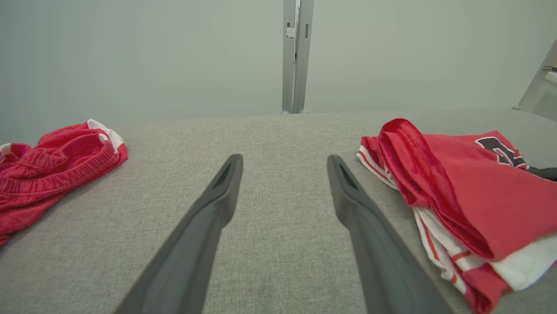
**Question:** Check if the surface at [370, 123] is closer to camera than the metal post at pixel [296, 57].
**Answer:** Yes.

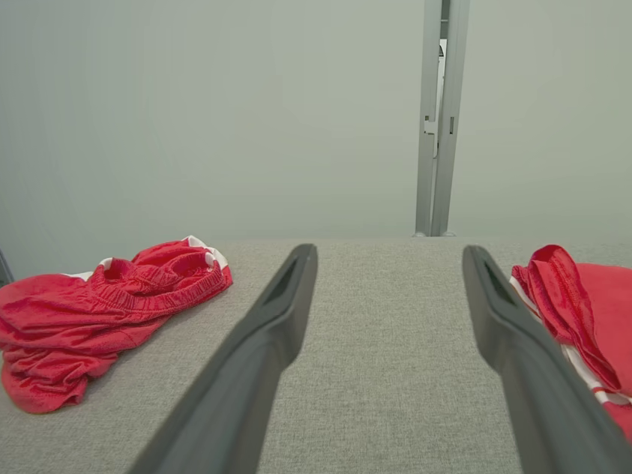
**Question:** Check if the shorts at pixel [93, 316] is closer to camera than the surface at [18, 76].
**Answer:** Yes.

